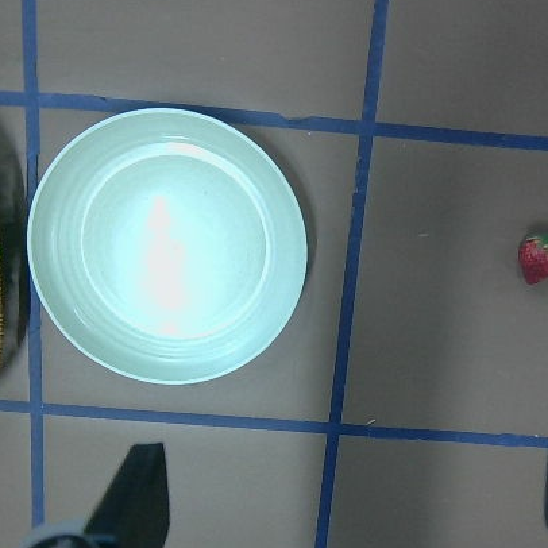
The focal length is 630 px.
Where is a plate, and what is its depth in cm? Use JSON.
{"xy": [166, 230], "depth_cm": 46.2}
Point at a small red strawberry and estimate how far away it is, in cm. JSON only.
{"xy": [540, 250], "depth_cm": 45.5}
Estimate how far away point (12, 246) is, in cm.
47.0
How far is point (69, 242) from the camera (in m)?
0.46
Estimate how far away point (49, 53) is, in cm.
43.7
